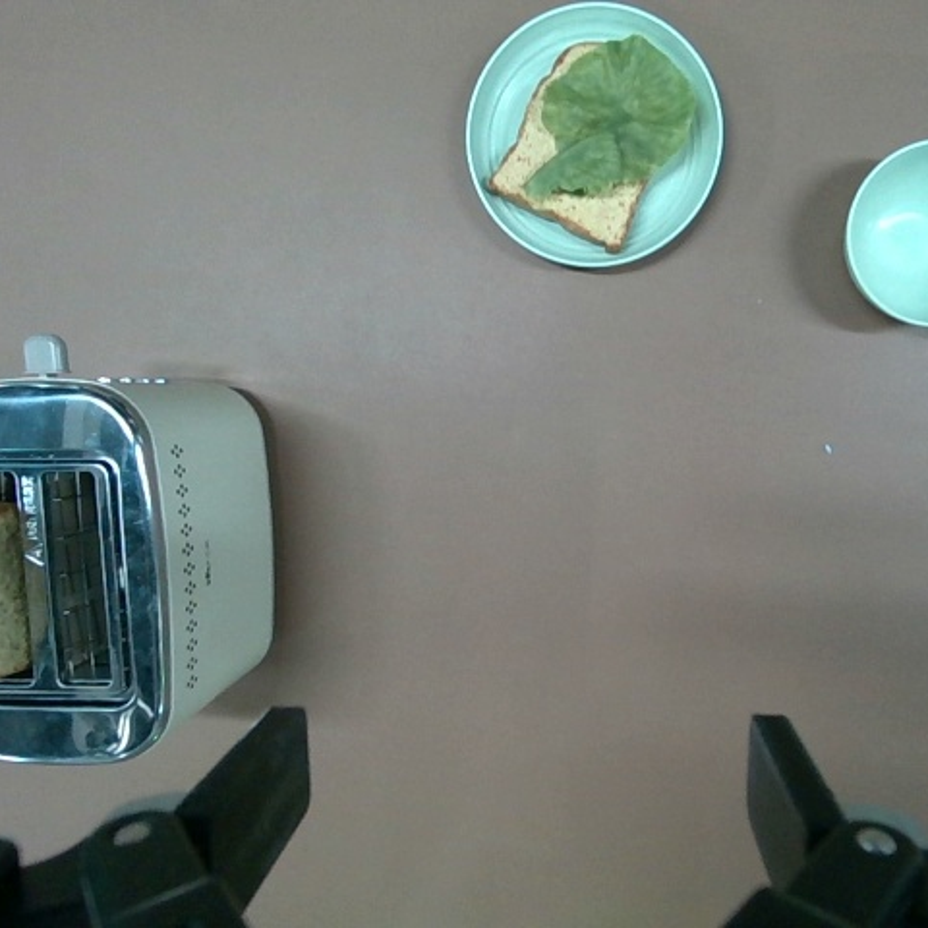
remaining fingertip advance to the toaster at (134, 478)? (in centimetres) 30.2 cm
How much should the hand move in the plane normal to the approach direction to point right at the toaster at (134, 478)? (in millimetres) left: 265 mm / up: 32 mm
